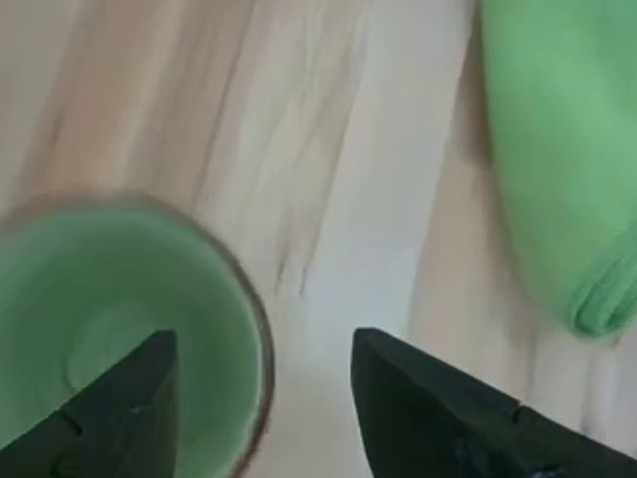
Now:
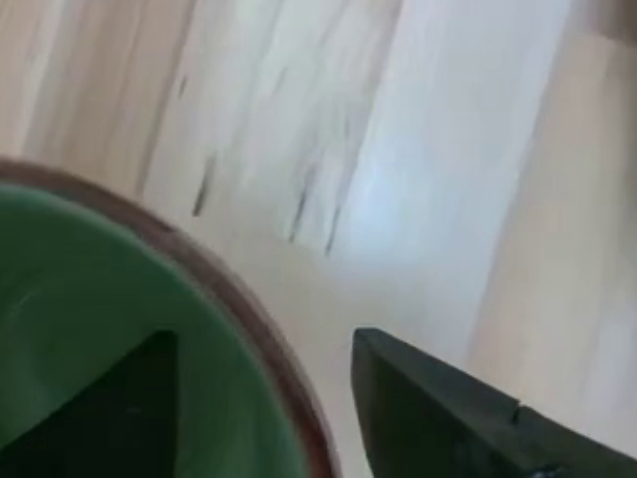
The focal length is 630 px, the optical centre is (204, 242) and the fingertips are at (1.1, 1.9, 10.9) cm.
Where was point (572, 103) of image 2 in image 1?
[451, 206]
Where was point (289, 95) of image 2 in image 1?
[273, 199]
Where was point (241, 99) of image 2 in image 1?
[242, 203]
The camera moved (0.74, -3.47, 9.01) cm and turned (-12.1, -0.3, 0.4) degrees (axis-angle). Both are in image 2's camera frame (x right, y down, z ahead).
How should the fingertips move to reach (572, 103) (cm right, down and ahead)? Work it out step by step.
In image 1: (451, 206)
Lens distortion: small
Without the rotation = (451, 206) rotated by (12.1, 0.3, -0.4) degrees = (463, 67)
Shift in x = 463 - 572 = -109 px
Pixels from centre = 463 - 204 = 259 px
Depth = (focal length * move right - pixels from centre * move ahead) / shift = (630 * 0.74 - 259 * 9.01) / (-109) = (466.2 - 2333.59) / (-109) = -1867.39 / (-109) = 17.1 cm
Right of the camera = (x - centre x) * depth / focal length = (572 - 204) * 17.1 / 630 = 10.0 cm
Down from the camera = (y - centre y) * depth / focal length = (103 - 242) * 17.1 / 630 = -3.8 cm
Offset = (right, down, depth) - fingertips = (10.0, -3.8, 17.1) - (1.1, 1.9, 10.9) = (8.9, -5.7, 6.2) cm
Between the fingers? no
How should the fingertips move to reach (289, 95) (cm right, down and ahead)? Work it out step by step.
In image 1: (273, 199)
Lens distortion: small
Without the rotation = (273, 199) rotated by (12.1, 0.3, -0.4) degrees = (278, 61)
Shift in y = 61 - 95 = -34 px
Pixels from centre = 61 - 242 = -181 px
Depth = (focal length * move down - pixels from centre * move ahead) / shift = (630 * (-3.47) - (-181) * 9.01) / (-34) = (-2186.1 - (-1630.81)) / (-34) = -555.29 / (-34) = 16.3 cm
Right of the camera = (x - centre x) * depth / focal length = (289 - 204) * 16.3 / 630 = 2.2 cm
Down from the camera = (y - centre y) * depth / focal length = (95 - 242) * 16.3 / 630 = -3.8 cm
Offset = (right, down, depth) - fingertips = (2.2, -3.8, 16.3) - (1.1, 1.9, 10.9) = (1.1, -5.7, 5.4) cm
Between the fingers? no
